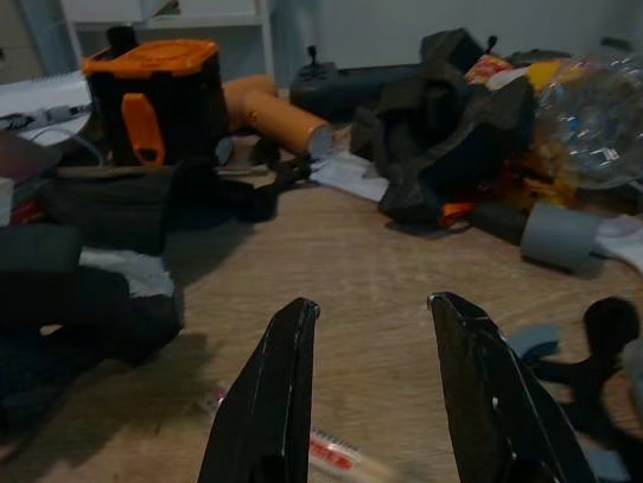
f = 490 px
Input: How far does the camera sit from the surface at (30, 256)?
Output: around 0.14 m
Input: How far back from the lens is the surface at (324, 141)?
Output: around 0.36 m
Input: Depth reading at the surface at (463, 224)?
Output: around 0.29 m
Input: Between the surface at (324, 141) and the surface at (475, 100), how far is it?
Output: around 0.13 m
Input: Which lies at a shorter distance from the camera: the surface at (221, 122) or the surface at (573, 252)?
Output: the surface at (573, 252)
